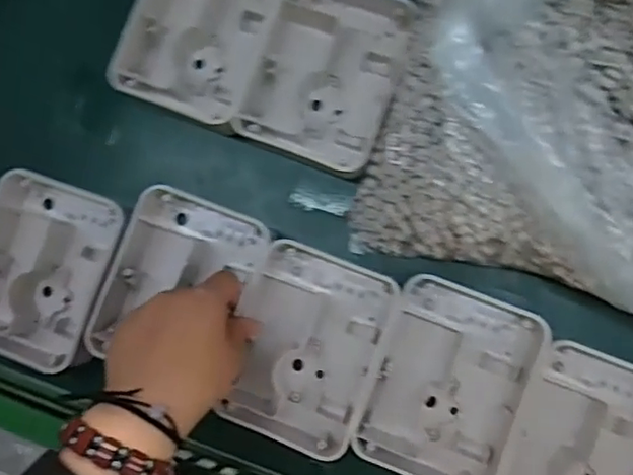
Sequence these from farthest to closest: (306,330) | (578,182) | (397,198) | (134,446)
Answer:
1. (306,330)
2. (397,198)
3. (578,182)
4. (134,446)

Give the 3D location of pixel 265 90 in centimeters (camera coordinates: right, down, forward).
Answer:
(-3.8, -11.0, 46.8)

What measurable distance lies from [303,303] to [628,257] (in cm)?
22.3

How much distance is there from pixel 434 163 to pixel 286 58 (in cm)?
15.0

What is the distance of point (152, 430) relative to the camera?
32.4 cm

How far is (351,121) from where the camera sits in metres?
0.468

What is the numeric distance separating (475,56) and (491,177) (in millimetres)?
71

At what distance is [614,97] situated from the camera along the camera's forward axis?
0.393m

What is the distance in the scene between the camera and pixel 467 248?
0.413 m

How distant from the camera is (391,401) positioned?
45.4 cm

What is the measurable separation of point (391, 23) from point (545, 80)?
14.8 cm

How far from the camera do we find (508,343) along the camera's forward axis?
0.443 meters

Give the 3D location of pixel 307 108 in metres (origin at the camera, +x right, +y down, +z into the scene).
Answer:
(-0.006, -0.097, 0.470)

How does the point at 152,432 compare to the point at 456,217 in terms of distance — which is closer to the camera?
the point at 152,432

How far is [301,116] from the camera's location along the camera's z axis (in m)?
0.469

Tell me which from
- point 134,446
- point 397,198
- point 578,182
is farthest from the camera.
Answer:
point 397,198

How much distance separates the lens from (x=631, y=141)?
1.222ft

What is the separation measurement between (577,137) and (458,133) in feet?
0.229

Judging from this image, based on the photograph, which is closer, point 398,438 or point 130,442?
point 130,442

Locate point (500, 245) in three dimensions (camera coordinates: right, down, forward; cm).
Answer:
(11.9, 0.5, 40.2)

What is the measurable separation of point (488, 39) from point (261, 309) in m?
0.244

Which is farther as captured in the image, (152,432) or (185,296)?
(185,296)

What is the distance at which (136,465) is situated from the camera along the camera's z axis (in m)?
0.309
